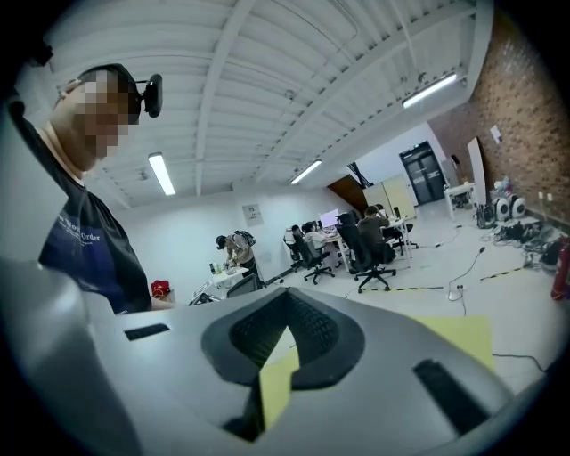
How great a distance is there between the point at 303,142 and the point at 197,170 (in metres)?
2.19

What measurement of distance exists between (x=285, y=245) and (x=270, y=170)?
6.951ft

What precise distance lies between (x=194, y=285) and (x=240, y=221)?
1.83 m

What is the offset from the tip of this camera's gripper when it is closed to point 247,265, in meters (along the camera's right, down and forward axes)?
(-0.711, 0.681, 2.241)

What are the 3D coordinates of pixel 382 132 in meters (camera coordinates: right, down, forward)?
(2.233, -2.177, 2.360)

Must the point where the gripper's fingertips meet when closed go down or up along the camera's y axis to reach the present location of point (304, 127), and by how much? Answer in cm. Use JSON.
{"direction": "up", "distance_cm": 164.3}

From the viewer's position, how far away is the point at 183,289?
7.476ft

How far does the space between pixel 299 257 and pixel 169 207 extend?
3.45 meters

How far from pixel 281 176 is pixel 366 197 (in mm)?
3637

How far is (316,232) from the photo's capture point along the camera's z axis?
266.5cm

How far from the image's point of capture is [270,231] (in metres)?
3.61

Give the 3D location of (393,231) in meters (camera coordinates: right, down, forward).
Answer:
(1.981, 0.102, 2.118)

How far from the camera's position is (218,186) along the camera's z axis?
10.633 ft

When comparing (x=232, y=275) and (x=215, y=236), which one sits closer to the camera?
(x=232, y=275)

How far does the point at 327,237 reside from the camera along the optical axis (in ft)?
8.88

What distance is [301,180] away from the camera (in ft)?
15.21

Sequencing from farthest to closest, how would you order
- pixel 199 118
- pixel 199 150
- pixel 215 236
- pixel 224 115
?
pixel 215 236 → pixel 199 150 → pixel 224 115 → pixel 199 118

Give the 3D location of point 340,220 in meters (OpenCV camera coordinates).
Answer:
(0.721, -0.070, 1.720)

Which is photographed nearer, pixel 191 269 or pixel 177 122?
pixel 177 122

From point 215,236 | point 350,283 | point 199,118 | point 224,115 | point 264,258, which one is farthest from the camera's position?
point 264,258

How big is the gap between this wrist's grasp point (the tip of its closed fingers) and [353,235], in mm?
1676

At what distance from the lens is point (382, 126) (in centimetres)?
228.9

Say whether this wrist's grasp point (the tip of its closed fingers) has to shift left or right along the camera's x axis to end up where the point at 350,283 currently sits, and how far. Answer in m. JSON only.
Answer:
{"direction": "right", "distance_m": 1.028}

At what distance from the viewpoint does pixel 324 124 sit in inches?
85.66

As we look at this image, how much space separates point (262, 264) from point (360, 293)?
7.571 feet

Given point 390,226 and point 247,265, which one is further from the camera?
point 247,265

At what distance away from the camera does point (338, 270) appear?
8.563ft
